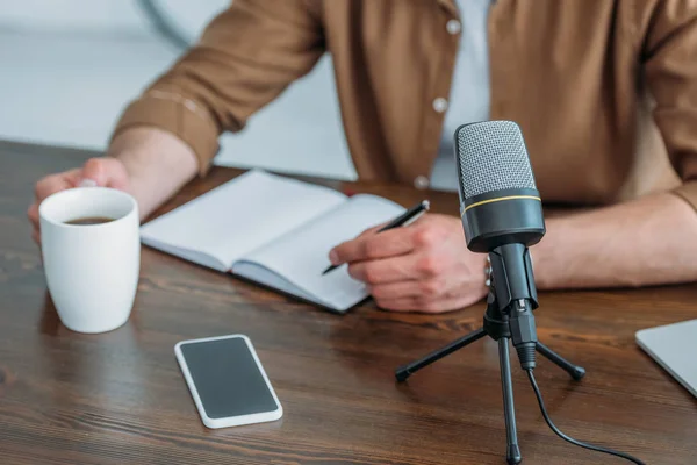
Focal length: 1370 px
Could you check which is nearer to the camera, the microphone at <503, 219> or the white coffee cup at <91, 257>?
the microphone
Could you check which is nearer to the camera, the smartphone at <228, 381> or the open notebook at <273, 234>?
the smartphone
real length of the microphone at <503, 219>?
17.7 cm
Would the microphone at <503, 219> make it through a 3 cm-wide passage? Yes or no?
no
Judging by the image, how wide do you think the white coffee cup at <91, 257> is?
7.9 cm
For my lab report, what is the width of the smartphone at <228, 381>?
6.6 cm
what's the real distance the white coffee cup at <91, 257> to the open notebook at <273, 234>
22.5 cm
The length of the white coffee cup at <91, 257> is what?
11.8 cm
